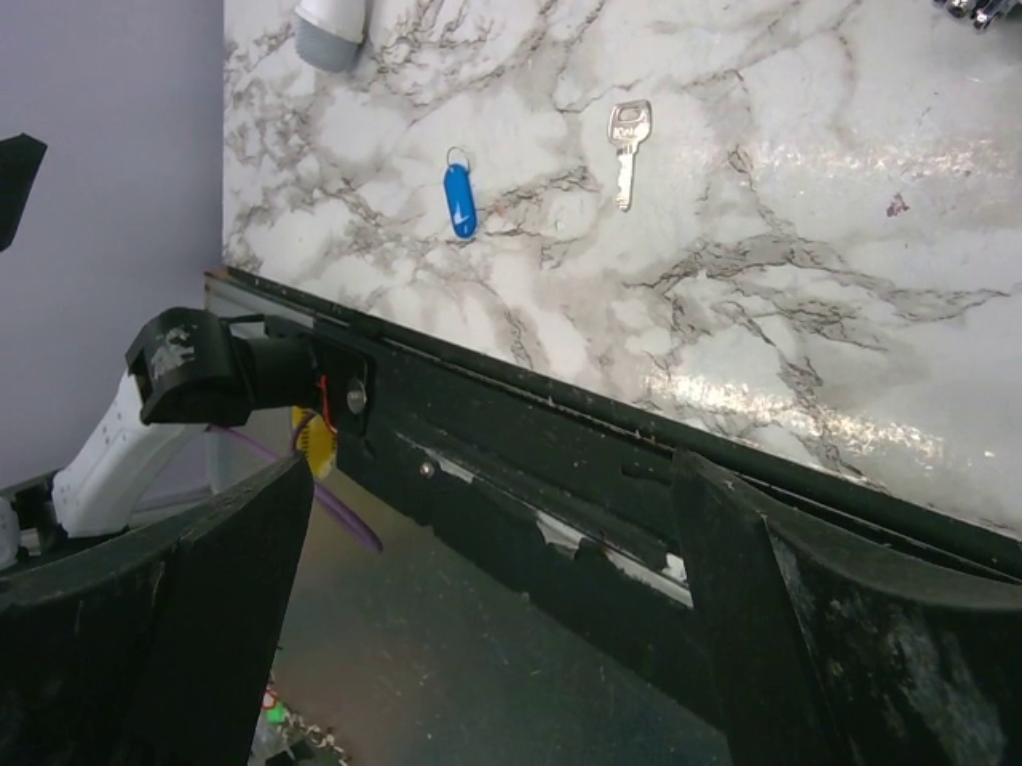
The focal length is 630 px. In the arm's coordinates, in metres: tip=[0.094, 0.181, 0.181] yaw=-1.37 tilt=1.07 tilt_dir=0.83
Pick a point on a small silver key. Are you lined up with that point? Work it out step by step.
Small silver key: pixel (629, 128)
Going straight down, the gripper lands at: (794, 406)
Gap right in the image ≈ -0.083 m
Gap up in the image ≈ 0.134 m
Image right, in the arm's axes = (cos(yaw), sin(yaw)) = (cos(-1.37), sin(-1.37)) = (0.199, -0.980)
Image up, in the arm's axes = (-sin(yaw), cos(yaw)) = (0.980, 0.199)
Move = gap right · image right + gap up · image up = -0.083 · (0.199, -0.980) + 0.134 · (0.980, 0.199) = (0.115, 0.108) m
New position = tip + move = (0.094, 0.181) + (0.115, 0.108) = (0.209, 0.289) m
Length of the move = √(0.115² + 0.108²) = 0.158 m
Lined up (within 0.02 m)? 0.158 ≥ 0.02, so no
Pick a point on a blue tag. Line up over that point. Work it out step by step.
Blue tag: pixel (455, 179)
Going straight down, the gripper lands at: (794, 406)
Gap right in the image ≈ -0.217 m
Gap up in the image ≈ 0.132 m
Image right, in the arm's axes = (cos(yaw), sin(yaw)) = (cos(-1.37), sin(-1.37)) = (0.199, -0.980)
Image up, in the arm's axes = (-sin(yaw), cos(yaw)) = (0.980, 0.199)
Move = gap right · image right + gap up · image up = -0.217 · (0.199, -0.980) + 0.132 · (0.980, 0.199) = (0.086, 0.239) m
New position = tip + move = (0.094, 0.181) + (0.086, 0.239) = (0.180, 0.420) m
Length of the move = √(0.086² + 0.239²) = 0.254 m
Lined up already (within 0.02 m)? 0.254 ≥ 0.02, so no
